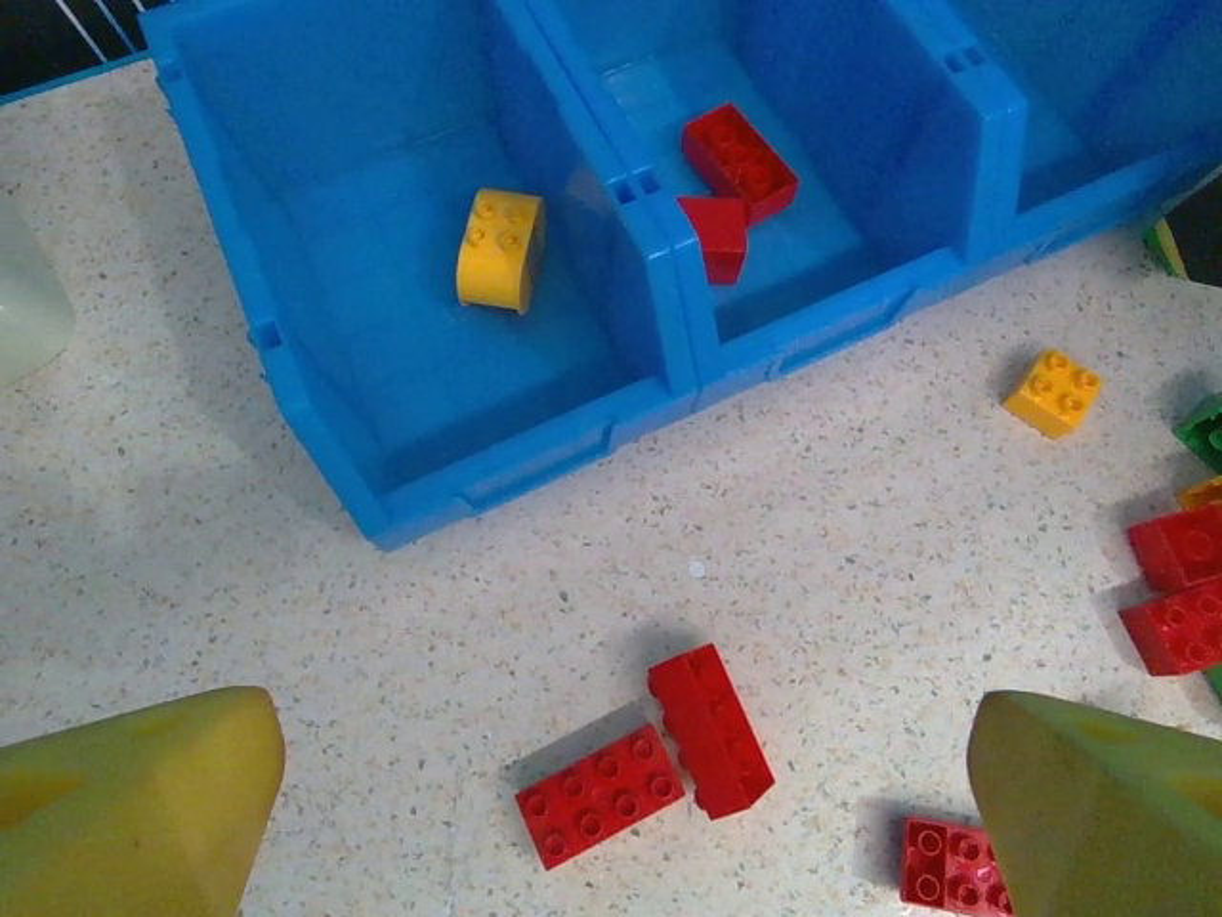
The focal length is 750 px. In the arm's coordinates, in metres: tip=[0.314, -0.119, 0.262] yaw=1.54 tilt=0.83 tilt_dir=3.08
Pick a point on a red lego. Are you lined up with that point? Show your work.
Red lego: at (707, 717)
Going straight down, the gripper lands at: (603, 734)
Error right in the picture ~ 0.042 m
Error up in the picture ~ 0.007 m
Picture right, in the arm's axes = (cos(yaw), sin(yaw)) = (cos(1.54), sin(1.54)) = (0.031, 1.000)
Picture up, in the arm's axes = (-sin(yaw), cos(yaw)) = (-1.000, 0.031)
Move = error right * picture right + error up * picture up = 0.042 * (0.031, 1.000) + 0.007 * (-1.000, 0.031) = (-0.006, 0.042) m
Goal = tip + move = (0.314, -0.119) + (-0.006, 0.042) = (0.308, -0.077) m
Distance to move = sqrt((-0.006)**2 + 0.042**2) = 0.042 m
Lined up (within 0.02 m)? 0.042 >= 0.02, so no
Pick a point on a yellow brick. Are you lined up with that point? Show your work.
Yellow brick: at (506, 224)
Going straight down, the gripper lands at: (603, 734)
Error right in the picture ~ -0.051 m
Error up in the picture ~ 0.235 m
Picture right, in the arm's axes = (cos(yaw), sin(yaw)) = (cos(1.54), sin(1.54)) = (0.031, 1.000)
Picture up, in the arm's axes = (-sin(yaw), cos(yaw)) = (-1.000, 0.031)
Move = error right * picture right + error up * picture up = -0.051 * (0.031, 1.000) + 0.235 * (-1.000, 0.031) = (-0.237, -0.044) m
Goal = tip + move = (0.314, -0.119) + (-0.237, -0.044) = (0.077, -0.163) m
Distance to move = sqrt((-0.237)**2 + (-0.044)**2) = 0.241 m
Lined up (within 0.02 m)? 0.241 >= 0.02, so no
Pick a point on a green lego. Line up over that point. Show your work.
Green lego: at (1198, 430)
Going straight down, the gripper lands at: (603, 734)
Error right in the picture ~ 0.296 m
Error up in the picture ~ 0.145 m
Picture right, in the arm's axes = (cos(yaw), sin(yaw)) = (cos(1.54), sin(1.54)) = (0.031, 1.000)
Picture up, in the arm's axes = (-sin(yaw), cos(yaw)) = (-1.000, 0.031)
Move = error right * picture right + error up * picture up = 0.296 * (0.031, 1.000) + 0.145 * (-1.000, 0.031) = (-0.136, 0.300) m
Goal = tip + move = (0.314, -0.119) + (-0.136, 0.300) = (0.178, 0.181) m
Distance to move = sqrt((-0.136)**2 + 0.300**2) = 0.329 m
Lined up before moving (within 0.02 m)? 0.329 >= 0.02, so no
